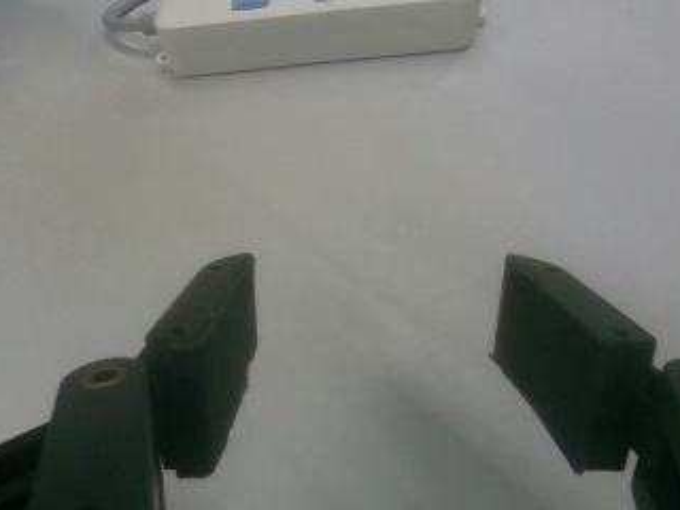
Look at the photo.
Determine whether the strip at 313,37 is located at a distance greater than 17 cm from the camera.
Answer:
Yes
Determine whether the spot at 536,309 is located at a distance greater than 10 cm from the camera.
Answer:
No
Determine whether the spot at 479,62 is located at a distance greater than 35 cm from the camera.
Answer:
No
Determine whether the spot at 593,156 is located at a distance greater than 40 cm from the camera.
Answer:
No
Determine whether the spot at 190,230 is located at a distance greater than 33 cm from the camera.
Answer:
No
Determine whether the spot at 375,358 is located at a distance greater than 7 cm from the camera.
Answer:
Yes
